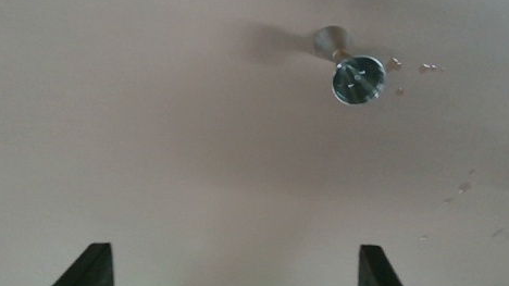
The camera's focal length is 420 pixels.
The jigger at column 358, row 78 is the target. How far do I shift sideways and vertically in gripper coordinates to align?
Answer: Move 0.094 m right and 0.072 m up.
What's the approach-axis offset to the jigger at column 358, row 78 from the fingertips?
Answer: Around 0.212 m forward.
